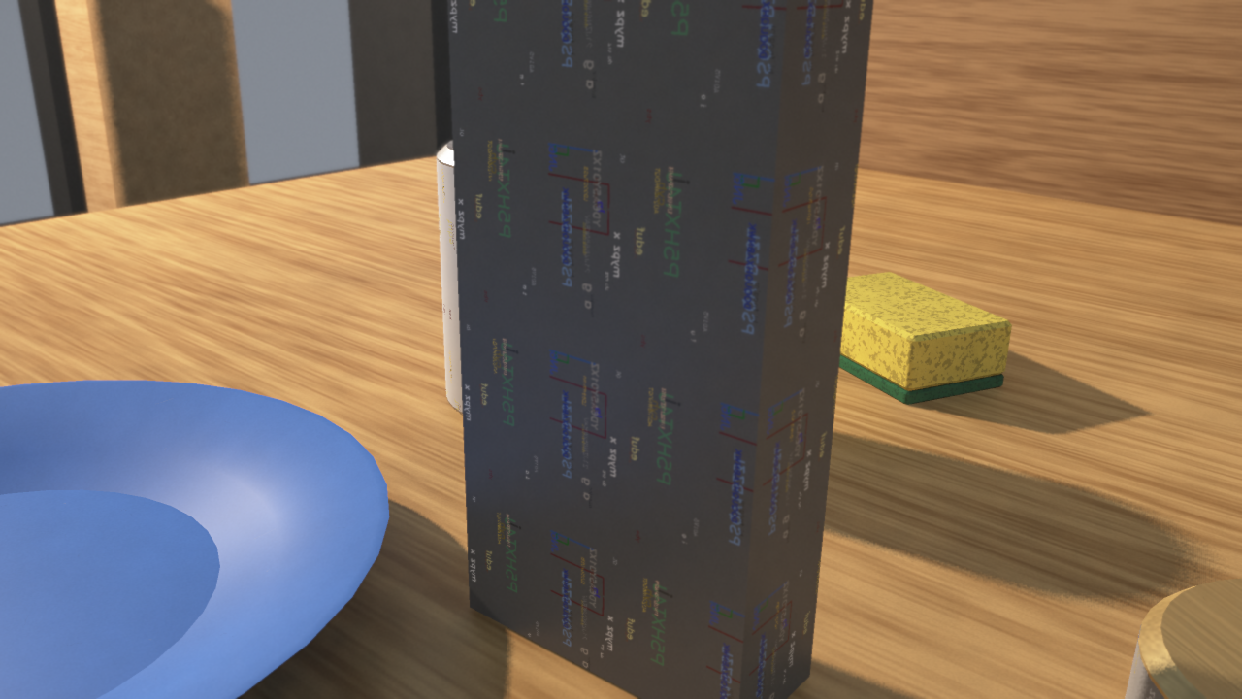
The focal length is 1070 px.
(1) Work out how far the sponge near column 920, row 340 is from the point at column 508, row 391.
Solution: about 0.236 metres
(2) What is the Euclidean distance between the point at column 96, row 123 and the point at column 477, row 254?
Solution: about 2.765 metres
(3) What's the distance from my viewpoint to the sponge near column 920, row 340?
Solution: about 0.457 metres
